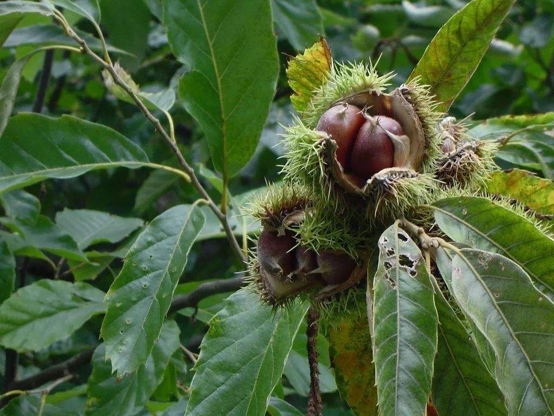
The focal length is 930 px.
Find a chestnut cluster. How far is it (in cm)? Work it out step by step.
Pixel: (298, 264)
Endpoints: (257, 257), (350, 273)
Apparent size = sqrt((350 - 257)^2 + (273 - 257)^2) = 94 px
True size: about 4.0 cm
Distance from the camera = focal length * true size / apparent size = 930 * 4.0 / 94 = 39.6 cm
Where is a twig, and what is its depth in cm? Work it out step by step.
Pixel: (160, 129)
Endpoints: (59, 13), (245, 260)
Apparent size = sqrt((245 - 59)^2 + (260 - 13)^2) = 309 px
True size: about 15.6 cm
Distance from the camera = focal length * true size / apparent size = 930 * 15.6 / 309 = 47.0 cm
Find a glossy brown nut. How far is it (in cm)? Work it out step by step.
Pixel: (342, 128)
Endpoints: (341, 104), (344, 169)
Apparent size = sqrt((344 - 341)^2 + (169 - 104)^2) = 65 px
True size: about 2.7 cm
Distance from the camera = focal length * true size / apparent size = 930 * 2.7 / 65 = 38.6 cm
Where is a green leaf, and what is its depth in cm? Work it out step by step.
Pixel: (148, 286)
Endpoints: (113, 370), (183, 205)
Apparent size = sqrt((183 - 113)^2 + (370 - 205)^2) = 179 px
True size: about 8.2 cm
Distance from the camera = focal length * true size / apparent size = 930 * 8.2 / 179 = 42.6 cm
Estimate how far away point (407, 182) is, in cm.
37.3
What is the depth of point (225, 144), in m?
0.486
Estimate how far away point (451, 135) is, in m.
0.430
